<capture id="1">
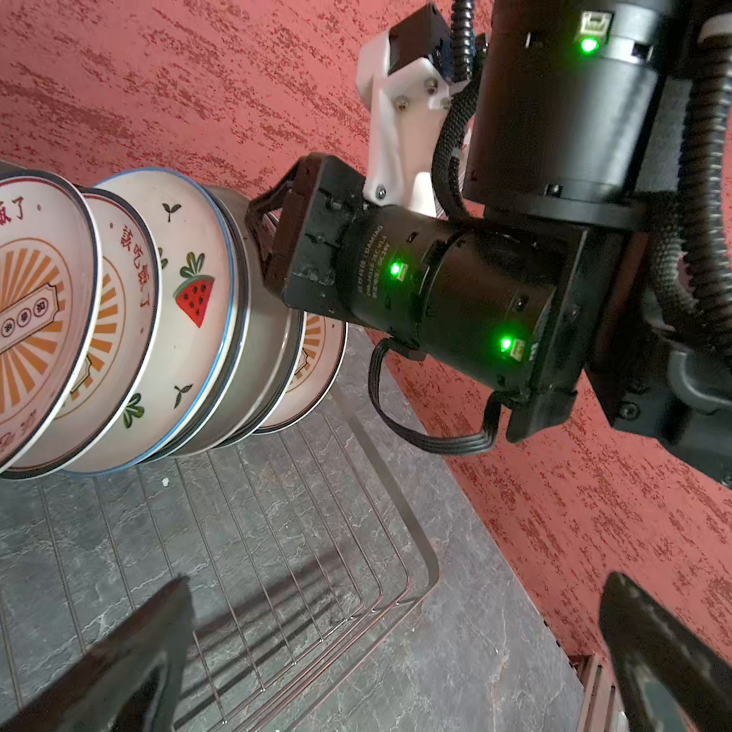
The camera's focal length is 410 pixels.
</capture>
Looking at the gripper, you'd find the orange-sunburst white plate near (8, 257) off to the left in this shot.
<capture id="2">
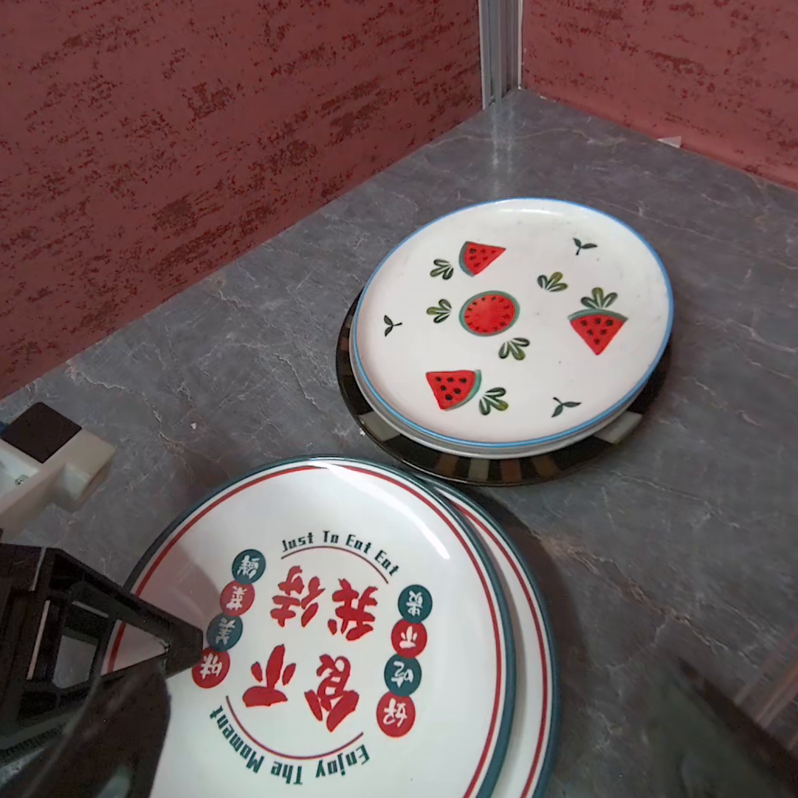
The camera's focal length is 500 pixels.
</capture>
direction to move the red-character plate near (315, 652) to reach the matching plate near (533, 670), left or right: right
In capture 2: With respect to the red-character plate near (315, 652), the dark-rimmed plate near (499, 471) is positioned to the right in the frame.
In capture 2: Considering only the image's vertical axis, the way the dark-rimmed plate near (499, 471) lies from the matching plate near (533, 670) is up.
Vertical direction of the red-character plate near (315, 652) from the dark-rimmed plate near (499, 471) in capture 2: down
